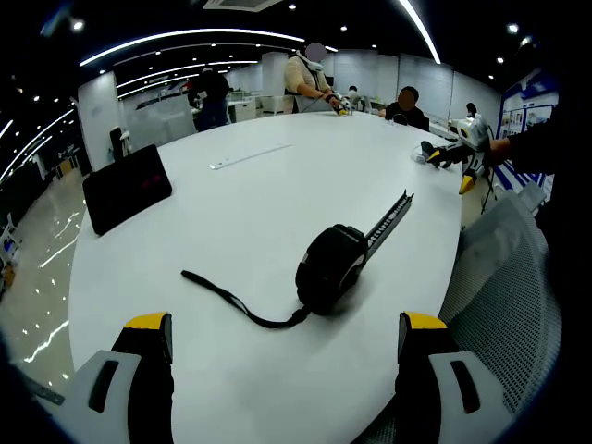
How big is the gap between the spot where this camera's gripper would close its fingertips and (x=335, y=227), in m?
0.100

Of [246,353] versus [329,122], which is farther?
[329,122]

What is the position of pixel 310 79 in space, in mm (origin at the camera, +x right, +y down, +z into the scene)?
(153, -1282, 1352)

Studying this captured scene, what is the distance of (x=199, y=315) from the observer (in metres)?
0.198

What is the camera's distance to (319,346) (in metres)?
0.176

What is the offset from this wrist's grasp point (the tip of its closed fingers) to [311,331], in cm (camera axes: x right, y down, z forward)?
(1.6, 5.5, 7.5)

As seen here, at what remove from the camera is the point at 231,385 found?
13.9 centimetres

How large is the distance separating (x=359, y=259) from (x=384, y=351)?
0.110 meters

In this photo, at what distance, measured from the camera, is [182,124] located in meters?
1.094

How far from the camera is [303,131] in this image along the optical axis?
84.7 centimetres

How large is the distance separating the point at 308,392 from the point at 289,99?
6.149 ft

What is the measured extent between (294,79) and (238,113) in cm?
257.0

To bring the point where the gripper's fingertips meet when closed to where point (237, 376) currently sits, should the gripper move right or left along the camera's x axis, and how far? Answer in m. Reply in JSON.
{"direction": "left", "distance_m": 0.058}

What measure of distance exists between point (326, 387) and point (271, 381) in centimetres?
5.4

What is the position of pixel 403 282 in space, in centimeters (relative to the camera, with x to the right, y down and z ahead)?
(15.6, 7.9, 23.7)

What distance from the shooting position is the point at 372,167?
53.3 cm

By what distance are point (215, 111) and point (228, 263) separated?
2802 millimetres

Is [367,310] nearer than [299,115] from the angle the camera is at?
Yes

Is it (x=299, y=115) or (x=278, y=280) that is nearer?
(x=278, y=280)

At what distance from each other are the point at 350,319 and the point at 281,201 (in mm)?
256

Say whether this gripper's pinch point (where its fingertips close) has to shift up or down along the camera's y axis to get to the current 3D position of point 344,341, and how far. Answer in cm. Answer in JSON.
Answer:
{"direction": "down", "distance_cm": 6.4}

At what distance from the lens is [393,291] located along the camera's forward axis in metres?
0.227

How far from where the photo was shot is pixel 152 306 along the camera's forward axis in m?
0.196

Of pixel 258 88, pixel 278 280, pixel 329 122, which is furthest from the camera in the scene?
pixel 258 88

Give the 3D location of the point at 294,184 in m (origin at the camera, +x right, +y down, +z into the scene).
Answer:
(0.004, -0.095, 0.437)

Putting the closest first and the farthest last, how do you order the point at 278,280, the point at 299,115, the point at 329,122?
the point at 278,280
the point at 329,122
the point at 299,115

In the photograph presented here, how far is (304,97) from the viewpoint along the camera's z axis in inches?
55.95
